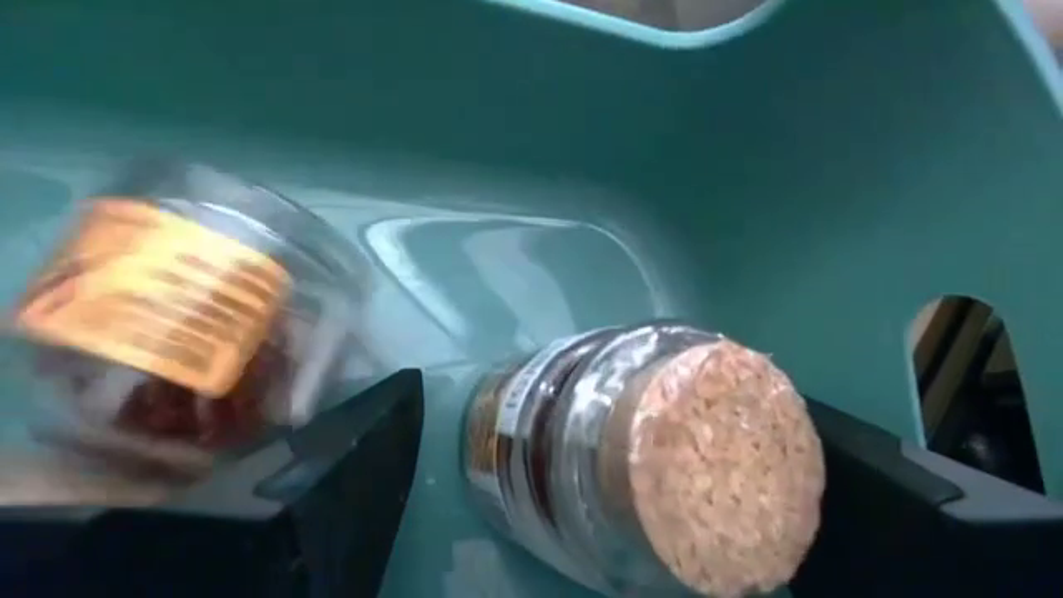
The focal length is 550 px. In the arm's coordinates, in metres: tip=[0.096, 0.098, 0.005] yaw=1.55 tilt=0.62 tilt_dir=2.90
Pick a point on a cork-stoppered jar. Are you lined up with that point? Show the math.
Cork-stoppered jar: pixel (666, 449)
Spot straight below the gripper: (580, 392)
Offset right in the image ~ -0.001 m
Offset up in the image ~ -0.010 m
Image right, in the arm's axes = (cos(yaw), sin(yaw)) = (cos(1.55), sin(1.55)) = (0.021, 1.000)
Image up, in the arm's axes = (-sin(yaw), cos(yaw)) = (-1.000, 0.021)
Move = offset right * image right + offset up * image up = -0.001 * (0.021, 1.000) + (-0.010) * (-1.000, 0.021) = (0.010, -0.001) m
Goal = tip + move = (0.096, 0.098) + (0.010, -0.001) = (0.106, 0.097) m
Distance to move = sqrt(0.010**2 + (-0.001)**2) = 0.010 m
Lined up (within 0.02 m)? 0.010 < 0.02, so yes
